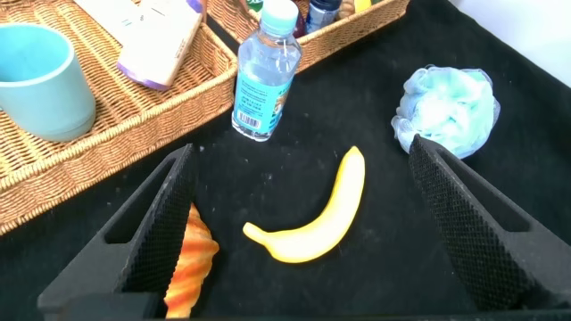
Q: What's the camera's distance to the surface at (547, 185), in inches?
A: It's roughly 17.6 inches from the lens.
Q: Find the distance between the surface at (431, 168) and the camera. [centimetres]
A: It's 10.6 centimetres away.
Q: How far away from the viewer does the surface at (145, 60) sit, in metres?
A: 0.324 metres.
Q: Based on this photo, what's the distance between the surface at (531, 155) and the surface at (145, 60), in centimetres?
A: Estimated: 59.5 centimetres.
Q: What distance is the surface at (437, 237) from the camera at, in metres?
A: 0.360 metres or so.
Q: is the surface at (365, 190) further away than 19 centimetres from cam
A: Yes.
